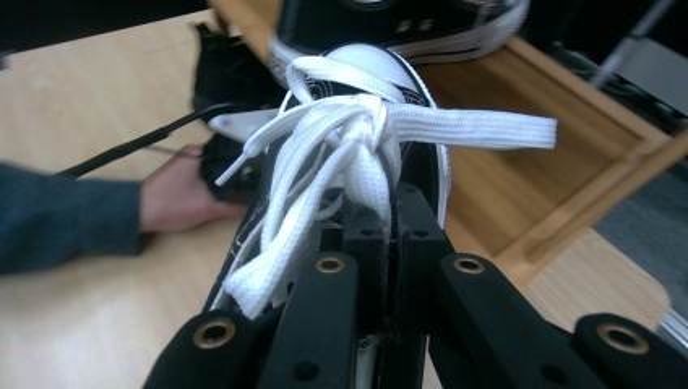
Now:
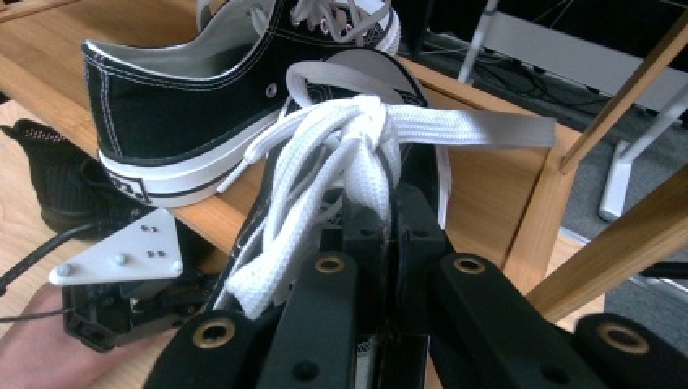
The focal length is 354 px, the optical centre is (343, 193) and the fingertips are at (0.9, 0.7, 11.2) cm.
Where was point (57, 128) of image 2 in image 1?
[236, 26]
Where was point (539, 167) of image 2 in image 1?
[616, 155]
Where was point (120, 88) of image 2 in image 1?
out of view
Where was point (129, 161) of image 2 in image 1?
[294, 46]
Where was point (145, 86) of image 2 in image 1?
out of view
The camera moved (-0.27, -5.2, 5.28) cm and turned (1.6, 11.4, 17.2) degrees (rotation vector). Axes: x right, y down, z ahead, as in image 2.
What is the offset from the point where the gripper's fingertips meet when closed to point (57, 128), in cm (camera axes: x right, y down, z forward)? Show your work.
In image 1: (236, 26)
Lens distortion: small
Corrected for the turn = (236, 26) rotated by (-1.6, -11.4, -17.2) degrees = (107, 75)
Shift in y = 75 - 128 = -53 px
Pixels from centre = 75 - 193 = -118 px
Depth = (focal length · move down - pixels from centre · move ahead) / shift = (354 · (-5.2) - (-118) · 5.28) / (-53) = (-1840.8 - (-623.04)) / (-53) = -1217.76 / (-53) = 23.0 cm
Right of the camera ≈ -18.8 cm
Down from the camera ≈ -4.3 cm
From the fingertips = (right, down, depth) - fingertips = (-18.8, -4.3, 23.0) - (0.9, 0.7, 11.2) = (-19.7, -5.0, 11.8) cm
Between the fingers? no
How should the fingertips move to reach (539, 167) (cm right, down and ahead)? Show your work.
In image 1: (616, 155)
Lens distortion: small
Corrected for the turn = (616, 155) rotated by (-1.6, -11.4, -17.2) degrees = (499, 109)
Shift in y = 109 - 167 = -58 px
Pixels from centre = 109 - 193 = -84 px
Depth = (focal length · move down - pixels from centre · move ahead) / shift = (354 · (-5.2) - (-84) · 5.28) / (-58) = (-1840.8 - (-443.52)) / (-58) = -1397.28 / (-58) = 24.1 cm
Right of the camera ≈ 13.5 cm
Down from the camera ≈ -1.8 cm
From the fingertips = (right, down, depth) - fingertips = (13.5, -1.8, 24.1) - (0.9, 0.7, 11.2) = (12.6, -2.5, 12.9) cm
Between the fingers? no
